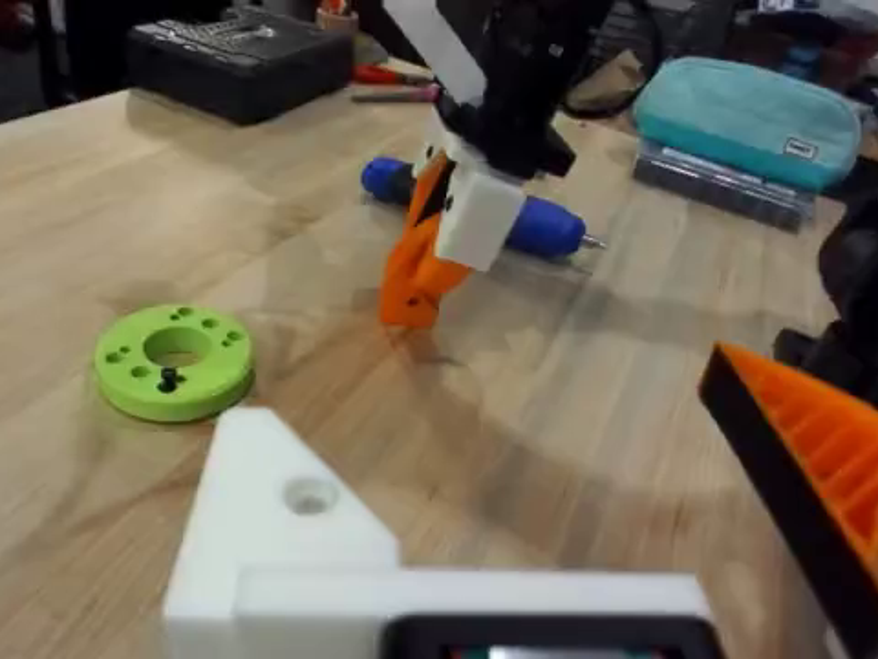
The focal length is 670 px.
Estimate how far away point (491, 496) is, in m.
0.364
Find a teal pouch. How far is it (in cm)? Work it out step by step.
Location: (734, 112)
Opposite edges: (649, 85), (857, 153)
Apparent size = sqrt((857 - 649)^2 + (153 - 85)^2) = 219 px
Real size ≈ 23.7 cm
Distance from the camera = focal length * real size / apparent size = 670 * 23.7 / 219 = 72.5 cm
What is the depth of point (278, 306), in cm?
47.0
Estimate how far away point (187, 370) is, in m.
0.374
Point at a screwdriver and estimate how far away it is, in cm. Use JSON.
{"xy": [546, 235], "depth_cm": 56.5}
